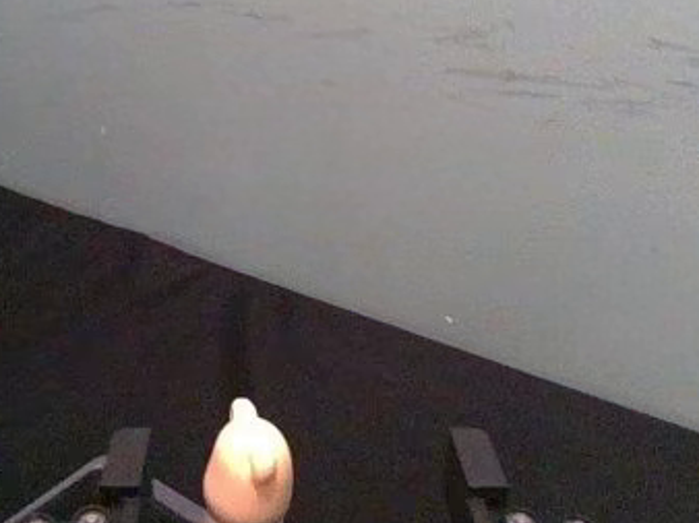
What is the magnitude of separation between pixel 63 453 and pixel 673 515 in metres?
0.276

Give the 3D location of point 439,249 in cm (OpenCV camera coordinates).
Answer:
(5.0, -0.8, 46.9)

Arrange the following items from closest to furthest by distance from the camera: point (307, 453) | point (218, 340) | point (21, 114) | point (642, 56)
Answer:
point (642, 56) → point (307, 453) → point (218, 340) → point (21, 114)

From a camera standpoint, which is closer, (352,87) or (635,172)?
(635,172)

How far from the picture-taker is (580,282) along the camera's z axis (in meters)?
0.430

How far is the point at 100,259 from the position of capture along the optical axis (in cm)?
55.8

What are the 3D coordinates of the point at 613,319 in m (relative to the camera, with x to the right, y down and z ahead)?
(0.131, 0.028, 0.429)

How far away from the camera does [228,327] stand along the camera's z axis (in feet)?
1.599

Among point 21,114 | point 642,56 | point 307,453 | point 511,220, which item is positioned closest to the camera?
point 642,56

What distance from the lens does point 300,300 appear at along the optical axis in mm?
514

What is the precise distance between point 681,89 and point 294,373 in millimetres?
237

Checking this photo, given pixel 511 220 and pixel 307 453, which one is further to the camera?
pixel 511 220

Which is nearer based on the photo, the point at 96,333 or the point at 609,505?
the point at 609,505

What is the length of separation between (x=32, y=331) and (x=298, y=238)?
0.175 metres

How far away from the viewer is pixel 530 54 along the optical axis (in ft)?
1.294

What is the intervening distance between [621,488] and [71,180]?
456 mm

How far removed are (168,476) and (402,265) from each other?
7.30 inches

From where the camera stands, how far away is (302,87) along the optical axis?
474 millimetres

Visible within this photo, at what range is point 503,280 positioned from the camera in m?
0.455

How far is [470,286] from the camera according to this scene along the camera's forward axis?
1.533 ft

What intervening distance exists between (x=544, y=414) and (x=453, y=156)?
0.139m

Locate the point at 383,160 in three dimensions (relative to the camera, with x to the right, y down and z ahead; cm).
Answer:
(1.9, -5.8, 46.5)

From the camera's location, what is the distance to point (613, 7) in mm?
366
